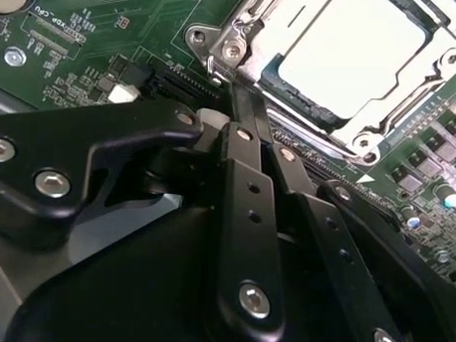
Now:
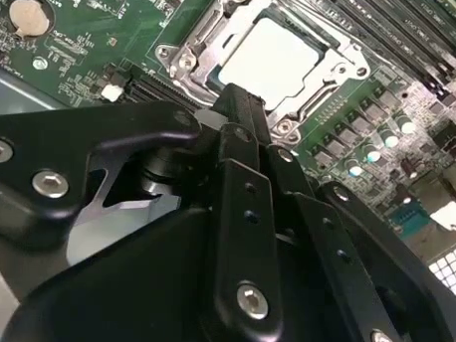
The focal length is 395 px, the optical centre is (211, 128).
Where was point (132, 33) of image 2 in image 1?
[153, 8]
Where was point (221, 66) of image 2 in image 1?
[283, 55]
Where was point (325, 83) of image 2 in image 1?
[426, 78]
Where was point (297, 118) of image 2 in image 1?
[380, 130]
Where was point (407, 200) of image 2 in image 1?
out of view
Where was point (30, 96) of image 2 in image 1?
[1, 106]
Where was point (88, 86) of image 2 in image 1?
[85, 91]
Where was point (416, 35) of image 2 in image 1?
out of view
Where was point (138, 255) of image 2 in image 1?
on the gripper
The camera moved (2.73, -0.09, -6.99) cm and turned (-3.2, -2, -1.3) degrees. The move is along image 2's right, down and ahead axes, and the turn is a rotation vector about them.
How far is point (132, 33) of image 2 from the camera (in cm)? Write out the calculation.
Match in image 1: (153, 8)
Lens distortion: small
With the camera's turn undone = (153, 8) rotated by (3.2, 2, 1.3) degrees = (169, -17)
Shift in y = -17 - 33 = -50 px
Pixels from centre = -17 - 128 = -145 px
Depth = (focal length * move down - pixels from centre * move ahead) / shift = (395 * (-0.09) - (-145) * (-6.99)) / (-50) = (-35.55 - 1013.55) / (-50) = -1049.1 / (-50) = 21.0 cm
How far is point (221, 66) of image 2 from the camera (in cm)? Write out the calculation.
Match in image 1: (283, 55)
Lens distortion: small
With the camera's turn undone = (283, 55) rotated by (3.2, 2, 1.3) degrees = (300, 33)
Shift in x = 300 - 221 = 79 px
Pixels from centre = 300 - 211 = 89 px
Depth = (focal length * move right - pixels from centre * move ahead) / shift = (395 * 2.73 - 89 * (-6.99)) / 79 = (1078.35 - (-622.11)) / 79 = 1700.46 / 79 = 21.5 cm
